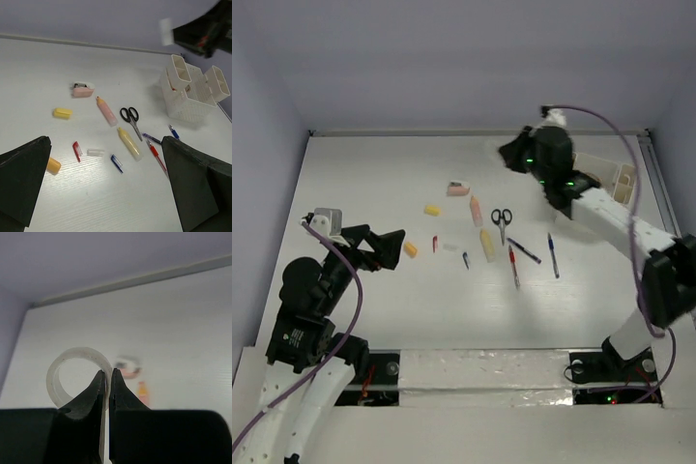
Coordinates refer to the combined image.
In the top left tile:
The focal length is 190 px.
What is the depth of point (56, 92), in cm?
51.6
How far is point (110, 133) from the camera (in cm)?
50.6
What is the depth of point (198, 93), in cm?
68.9
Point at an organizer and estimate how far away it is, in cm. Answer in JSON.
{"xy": [191, 104], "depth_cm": 58.1}
